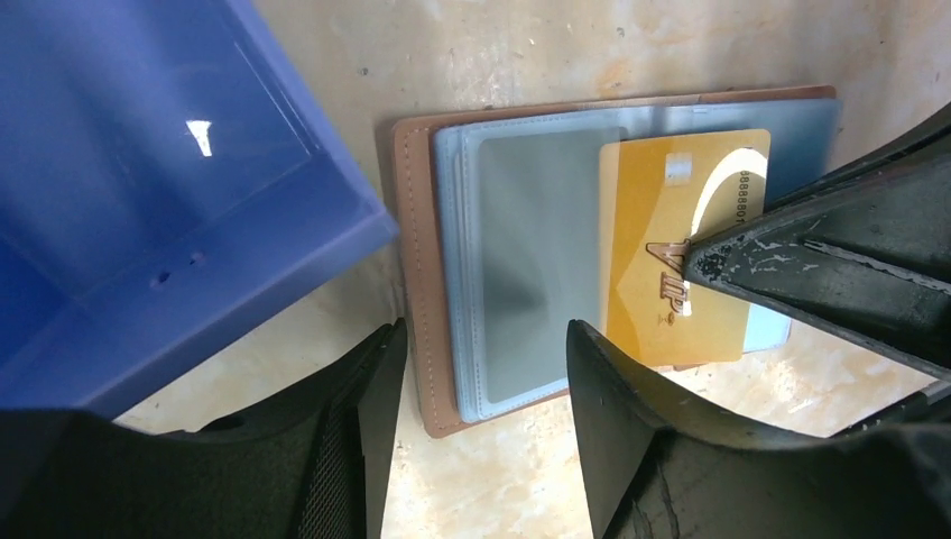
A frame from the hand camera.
The sideways correction needed to align the end effector with the card holder at (516,165) is 0.4 inches right.
Along where the gripper points, the separation between its tips and the card holder at (516,165) is 1.3 inches.
Seen from the camera, the gold card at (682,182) lies at a depth of 6.2 inches.
For the fingers to line up with the gold card, the hand should shift 2.5 inches right.
